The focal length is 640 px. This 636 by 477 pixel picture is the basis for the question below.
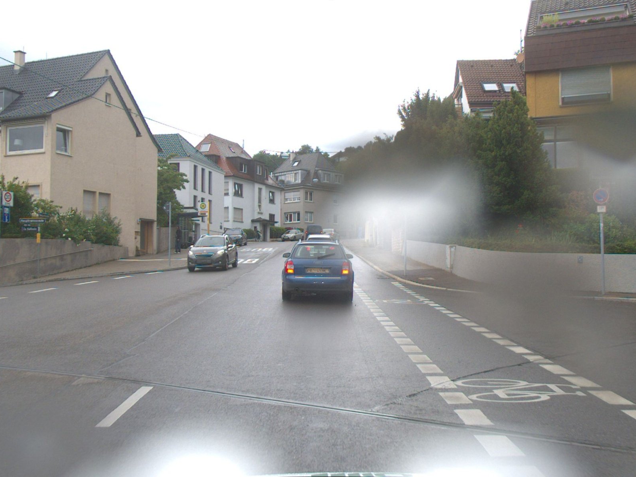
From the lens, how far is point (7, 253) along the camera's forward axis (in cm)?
2848

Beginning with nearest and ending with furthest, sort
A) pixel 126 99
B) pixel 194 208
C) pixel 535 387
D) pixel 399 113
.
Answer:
pixel 535 387 → pixel 399 113 → pixel 126 99 → pixel 194 208

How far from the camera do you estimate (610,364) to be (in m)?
7.94

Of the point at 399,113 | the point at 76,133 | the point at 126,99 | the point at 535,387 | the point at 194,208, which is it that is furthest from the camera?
the point at 194,208

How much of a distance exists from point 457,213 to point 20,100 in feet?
88.9

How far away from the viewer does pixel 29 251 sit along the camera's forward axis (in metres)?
28.7

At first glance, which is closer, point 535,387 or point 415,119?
point 535,387

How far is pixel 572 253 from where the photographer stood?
66.3 ft

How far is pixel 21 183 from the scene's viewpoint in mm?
33248

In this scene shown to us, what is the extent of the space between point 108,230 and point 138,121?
36.0 feet

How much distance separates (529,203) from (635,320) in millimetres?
9616

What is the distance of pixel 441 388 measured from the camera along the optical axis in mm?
6750

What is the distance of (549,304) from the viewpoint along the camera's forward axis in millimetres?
15831

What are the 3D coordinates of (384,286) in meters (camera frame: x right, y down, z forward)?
(2.14, 1.48, 20.57)

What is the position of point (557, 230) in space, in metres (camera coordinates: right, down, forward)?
(8.17, -0.26, 21.80)

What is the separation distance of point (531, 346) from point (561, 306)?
7534mm

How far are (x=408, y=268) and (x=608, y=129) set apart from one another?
9.56 metres

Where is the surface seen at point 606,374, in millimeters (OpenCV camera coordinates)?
(3361, 1511, 7435)

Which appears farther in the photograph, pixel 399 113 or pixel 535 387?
pixel 399 113

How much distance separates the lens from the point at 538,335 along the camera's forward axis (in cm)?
1050

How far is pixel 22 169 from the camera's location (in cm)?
3326

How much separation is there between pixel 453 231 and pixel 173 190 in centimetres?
2818
